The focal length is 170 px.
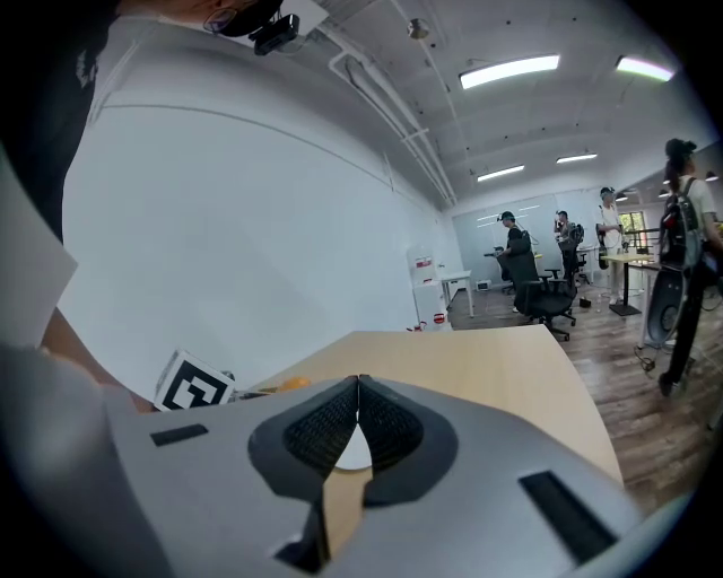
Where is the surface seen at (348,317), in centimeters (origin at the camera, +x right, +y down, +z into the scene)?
(-8.9, 17.9, 107.3)

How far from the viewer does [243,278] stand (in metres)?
0.611

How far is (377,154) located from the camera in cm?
179.4

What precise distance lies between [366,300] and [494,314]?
8.264 feet

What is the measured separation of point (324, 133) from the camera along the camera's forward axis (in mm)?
1084

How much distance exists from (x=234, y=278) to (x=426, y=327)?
62.32 inches

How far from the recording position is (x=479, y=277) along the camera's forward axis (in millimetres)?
4290

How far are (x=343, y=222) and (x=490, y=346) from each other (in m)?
1.100

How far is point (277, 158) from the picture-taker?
0.760 metres

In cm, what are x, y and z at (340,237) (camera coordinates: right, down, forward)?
(-14.6, -34.8, 110.3)

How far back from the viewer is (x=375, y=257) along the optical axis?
4.640 ft

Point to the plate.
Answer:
(353, 448)

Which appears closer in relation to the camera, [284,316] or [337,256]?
[284,316]

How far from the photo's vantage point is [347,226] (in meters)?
1.174

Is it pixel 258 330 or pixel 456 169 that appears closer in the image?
pixel 258 330

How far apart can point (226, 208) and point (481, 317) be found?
10.812ft

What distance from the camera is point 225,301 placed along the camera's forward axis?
1.790 feet
